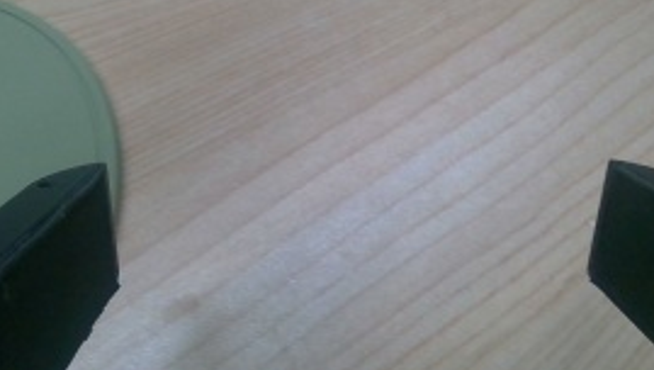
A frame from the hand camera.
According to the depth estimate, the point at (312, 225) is 151 millimeters from the camera.
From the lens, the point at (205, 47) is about 172 millimeters away.
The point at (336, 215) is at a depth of 152 millimeters.
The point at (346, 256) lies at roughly 148 millimeters from the camera.
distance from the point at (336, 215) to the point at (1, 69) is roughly 115 millimeters
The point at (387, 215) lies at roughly 153 millimeters from the camera.
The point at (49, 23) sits 168 millimeters from the camera.
